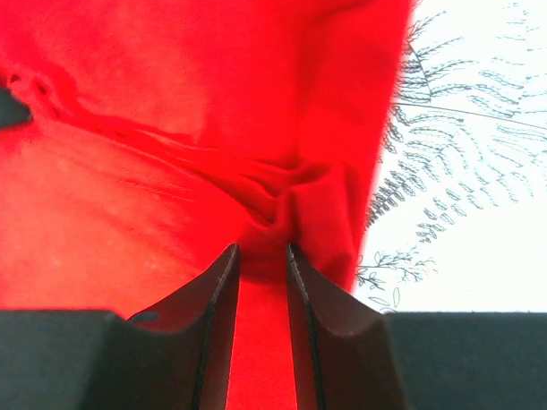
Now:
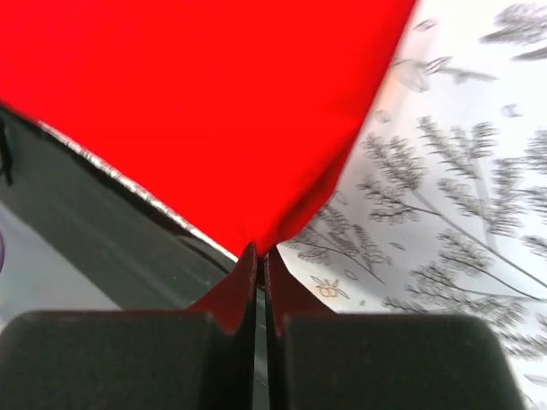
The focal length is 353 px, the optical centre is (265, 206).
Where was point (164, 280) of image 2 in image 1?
out of view
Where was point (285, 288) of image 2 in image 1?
on the gripper
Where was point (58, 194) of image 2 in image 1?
out of view
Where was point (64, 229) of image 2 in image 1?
out of view
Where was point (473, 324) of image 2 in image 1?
on the gripper
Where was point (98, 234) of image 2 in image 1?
out of view
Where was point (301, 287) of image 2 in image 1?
on the gripper
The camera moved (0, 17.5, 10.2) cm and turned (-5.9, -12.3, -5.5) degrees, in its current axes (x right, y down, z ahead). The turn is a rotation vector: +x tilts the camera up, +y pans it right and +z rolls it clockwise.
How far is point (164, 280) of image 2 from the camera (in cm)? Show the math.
Match in image 1: out of view, so can't triangulate
Depth by eye ≈ 24.9 cm
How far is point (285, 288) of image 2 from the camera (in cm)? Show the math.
Match in image 1: it moves with the camera, so can't triangulate
Depth by eye ≈ 9.5 cm
